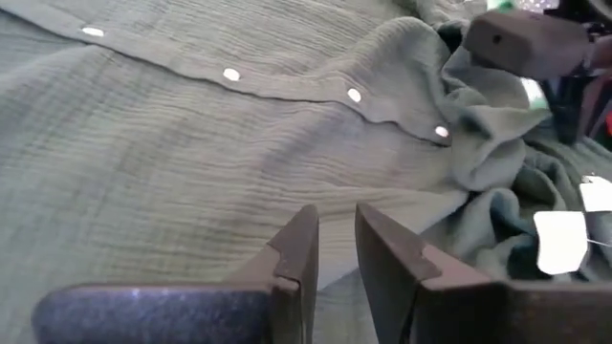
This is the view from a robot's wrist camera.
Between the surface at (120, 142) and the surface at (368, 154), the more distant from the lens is the surface at (368, 154).
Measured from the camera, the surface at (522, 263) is 20.9cm away.
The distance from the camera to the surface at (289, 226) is 8.6cm.
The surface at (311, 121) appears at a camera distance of 24.1cm.
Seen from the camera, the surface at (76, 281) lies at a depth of 15.5cm.
